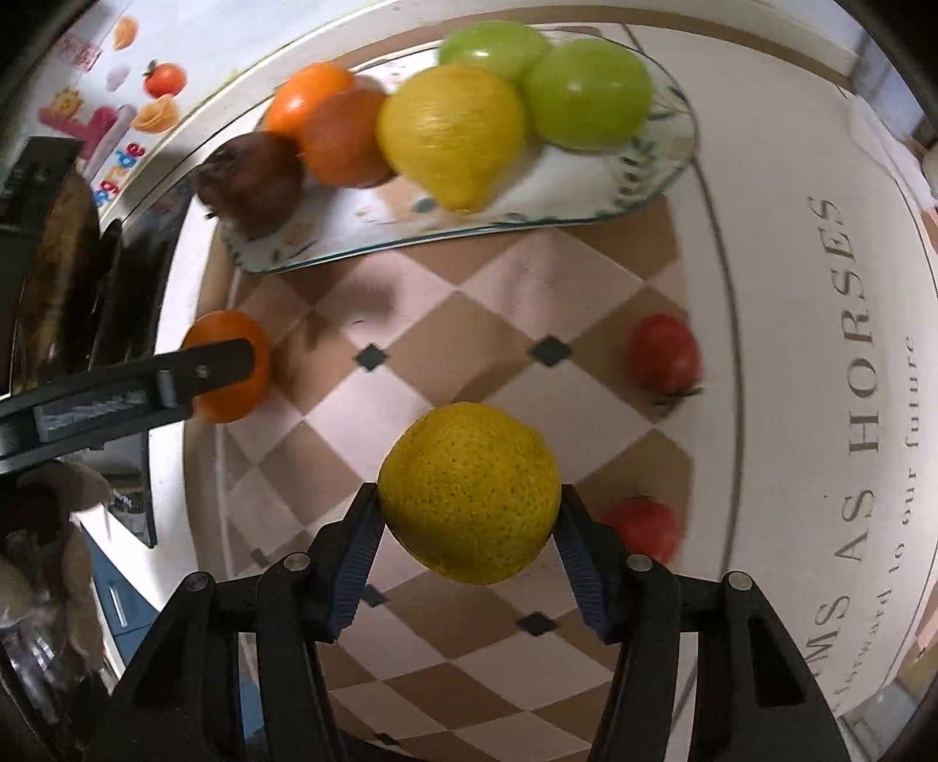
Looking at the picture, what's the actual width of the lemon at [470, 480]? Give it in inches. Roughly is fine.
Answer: 2 in.
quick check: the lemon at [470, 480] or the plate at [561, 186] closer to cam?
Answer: The lemon.
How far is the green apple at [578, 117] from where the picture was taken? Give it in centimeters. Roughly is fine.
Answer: 11 cm.
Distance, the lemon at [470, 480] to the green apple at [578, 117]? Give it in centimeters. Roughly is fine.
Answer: 14 cm.
